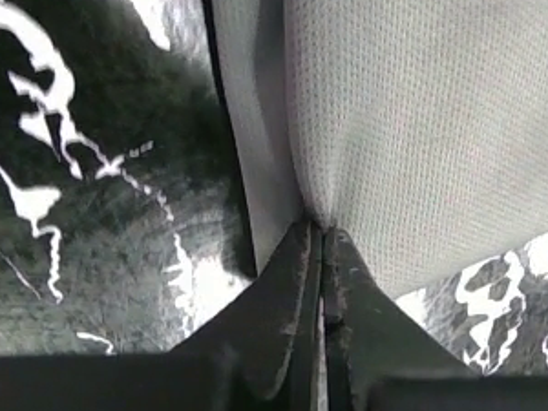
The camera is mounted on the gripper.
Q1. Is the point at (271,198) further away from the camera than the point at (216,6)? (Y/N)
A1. Y

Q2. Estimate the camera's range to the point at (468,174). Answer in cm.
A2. 16.2 centimeters

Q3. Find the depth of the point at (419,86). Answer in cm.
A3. 14.2 centimeters

